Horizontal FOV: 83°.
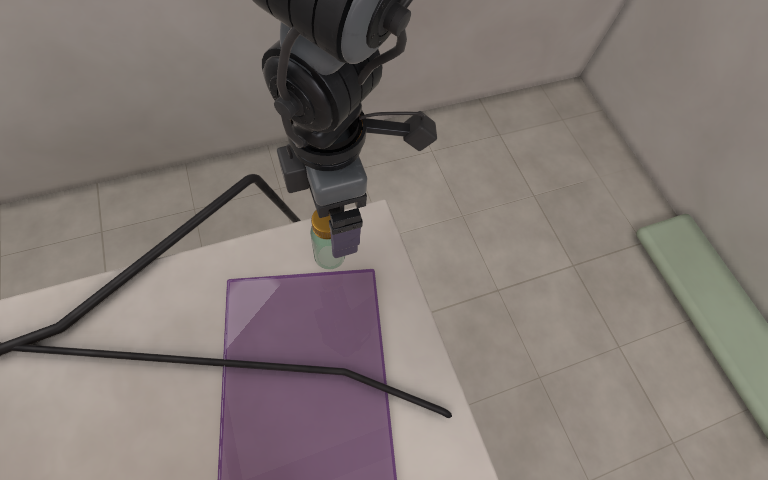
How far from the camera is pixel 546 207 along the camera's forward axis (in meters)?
1.632

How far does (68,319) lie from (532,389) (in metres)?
1.211

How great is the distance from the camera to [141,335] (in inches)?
23.78

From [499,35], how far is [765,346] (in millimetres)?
1361

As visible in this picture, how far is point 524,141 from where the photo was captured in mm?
1762

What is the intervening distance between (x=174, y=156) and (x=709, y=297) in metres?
1.904

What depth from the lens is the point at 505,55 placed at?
1.659 metres

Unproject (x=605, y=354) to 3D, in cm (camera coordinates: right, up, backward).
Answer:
(71.5, -37.0, -140.5)

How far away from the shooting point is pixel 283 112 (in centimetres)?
30.6

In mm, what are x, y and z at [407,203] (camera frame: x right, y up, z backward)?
(86, 134, -1592)

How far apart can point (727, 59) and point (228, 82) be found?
1540 mm

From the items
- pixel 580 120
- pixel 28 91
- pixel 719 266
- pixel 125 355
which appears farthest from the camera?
pixel 580 120

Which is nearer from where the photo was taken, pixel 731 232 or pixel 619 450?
pixel 619 450

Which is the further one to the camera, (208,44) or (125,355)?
(208,44)

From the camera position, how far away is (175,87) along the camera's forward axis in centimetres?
129.2

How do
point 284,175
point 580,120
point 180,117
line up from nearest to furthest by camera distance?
point 284,175 → point 180,117 → point 580,120

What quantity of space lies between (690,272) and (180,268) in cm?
160.9

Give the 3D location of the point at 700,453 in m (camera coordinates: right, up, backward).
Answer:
(0.943, -0.636, -1.297)

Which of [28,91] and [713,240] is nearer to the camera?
[28,91]

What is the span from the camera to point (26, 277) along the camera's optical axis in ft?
4.482

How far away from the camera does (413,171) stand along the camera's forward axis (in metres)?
1.656

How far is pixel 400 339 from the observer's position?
0.630m

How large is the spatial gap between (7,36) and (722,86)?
1.984 meters
